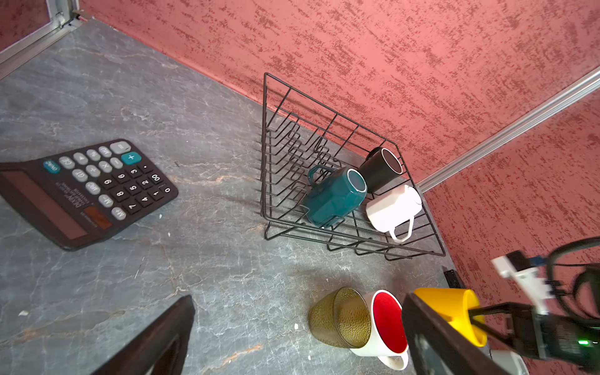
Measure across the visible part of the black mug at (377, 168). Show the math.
True span ≈ 9.2 cm
Edges: (368, 154), (388, 183)
Apparent span = √((388 - 368)² + (183 - 154)²) = 35 px
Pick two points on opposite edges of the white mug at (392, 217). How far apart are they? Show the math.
True span ≈ 12.2 cm
Edges: (375, 228), (421, 201)
Apparent span = √((421 - 375)² + (228 - 201)²) = 53 px
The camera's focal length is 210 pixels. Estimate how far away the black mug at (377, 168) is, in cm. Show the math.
Distance = focal length · true span / apparent span = 210 · 9.2 / 35 = 55.2 cm
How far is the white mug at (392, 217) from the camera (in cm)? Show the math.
Distance = focal length · true span / apparent span = 210 · 12.2 / 53 = 48.3 cm
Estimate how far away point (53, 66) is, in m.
0.34
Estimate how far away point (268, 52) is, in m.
0.51
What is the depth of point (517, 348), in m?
0.31
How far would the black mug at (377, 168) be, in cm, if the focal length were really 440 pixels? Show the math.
Distance = focal length · true span / apparent span = 440 · 9.2 / 35 = 115.7 cm
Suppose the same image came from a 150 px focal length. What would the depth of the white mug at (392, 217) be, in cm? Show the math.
Distance = focal length · true span / apparent span = 150 · 12.2 / 53 = 34.5 cm
